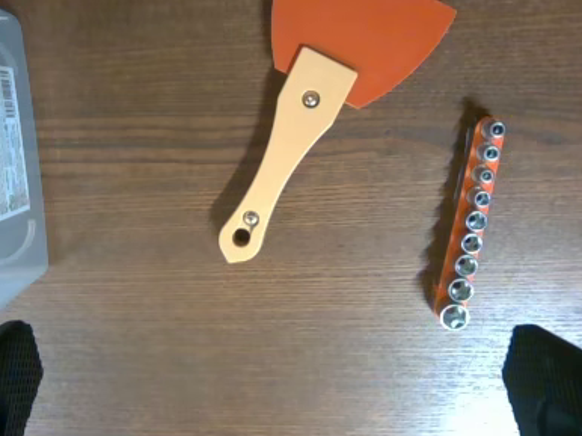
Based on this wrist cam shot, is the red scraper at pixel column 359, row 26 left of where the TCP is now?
Nope
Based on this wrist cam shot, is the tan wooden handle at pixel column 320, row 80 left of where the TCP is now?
Nope
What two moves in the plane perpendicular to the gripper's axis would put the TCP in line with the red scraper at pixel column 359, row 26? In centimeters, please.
Shift 4.9 centimeters right and 3.0 centimeters up.
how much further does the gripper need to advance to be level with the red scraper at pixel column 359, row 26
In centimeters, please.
About 20.5 centimeters.
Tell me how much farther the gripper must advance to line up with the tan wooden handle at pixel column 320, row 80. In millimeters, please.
Around 194 millimeters to go.
